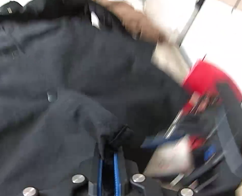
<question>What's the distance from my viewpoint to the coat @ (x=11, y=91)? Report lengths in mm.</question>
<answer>239 mm</answer>
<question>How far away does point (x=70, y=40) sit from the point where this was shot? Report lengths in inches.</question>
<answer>16.4 in</answer>
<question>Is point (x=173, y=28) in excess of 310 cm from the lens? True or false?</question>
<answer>false</answer>
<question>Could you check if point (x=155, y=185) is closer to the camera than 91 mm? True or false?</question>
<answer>true</answer>
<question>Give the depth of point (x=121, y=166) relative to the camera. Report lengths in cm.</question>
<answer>9.0 cm</answer>
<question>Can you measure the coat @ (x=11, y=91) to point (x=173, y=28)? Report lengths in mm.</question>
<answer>2028 mm</answer>
